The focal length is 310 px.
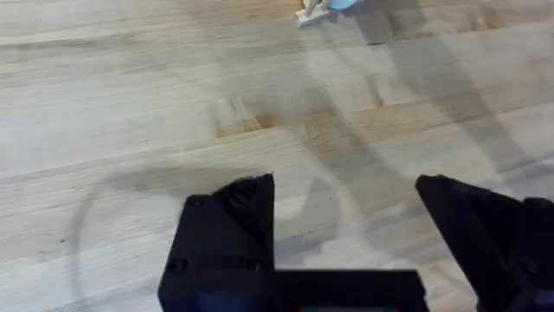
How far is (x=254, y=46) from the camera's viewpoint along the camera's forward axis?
40.2 centimetres

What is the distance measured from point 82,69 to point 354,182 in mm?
350

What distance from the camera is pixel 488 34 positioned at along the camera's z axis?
1.664ft

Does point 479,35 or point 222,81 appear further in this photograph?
point 479,35

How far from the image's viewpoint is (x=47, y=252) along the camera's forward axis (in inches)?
12.63

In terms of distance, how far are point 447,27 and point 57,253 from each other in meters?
0.60

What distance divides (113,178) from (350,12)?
376mm

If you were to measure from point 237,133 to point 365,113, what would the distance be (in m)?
0.18

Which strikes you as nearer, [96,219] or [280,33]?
[96,219]

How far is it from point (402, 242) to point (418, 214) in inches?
1.79

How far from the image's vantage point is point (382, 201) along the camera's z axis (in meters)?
0.43

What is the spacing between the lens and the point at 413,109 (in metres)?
0.46

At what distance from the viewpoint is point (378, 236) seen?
419 mm

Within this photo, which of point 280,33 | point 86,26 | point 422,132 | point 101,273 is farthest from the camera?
point 422,132

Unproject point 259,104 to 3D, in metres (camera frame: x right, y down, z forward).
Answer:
(-0.019, -0.069, 0.396)

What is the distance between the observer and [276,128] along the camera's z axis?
1.307ft

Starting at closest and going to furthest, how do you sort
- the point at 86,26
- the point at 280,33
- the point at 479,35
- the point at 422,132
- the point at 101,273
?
the point at 101,273 → the point at 86,26 → the point at 280,33 → the point at 422,132 → the point at 479,35

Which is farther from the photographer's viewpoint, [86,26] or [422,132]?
[422,132]

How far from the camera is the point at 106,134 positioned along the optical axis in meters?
0.35

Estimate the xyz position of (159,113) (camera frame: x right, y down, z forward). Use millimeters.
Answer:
(-132, -53, 364)

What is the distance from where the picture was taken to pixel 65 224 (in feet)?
1.07

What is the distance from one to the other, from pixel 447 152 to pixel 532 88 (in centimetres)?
21.1

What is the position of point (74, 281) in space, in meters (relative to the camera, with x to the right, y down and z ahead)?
(-0.206, 0.125, 0.324)
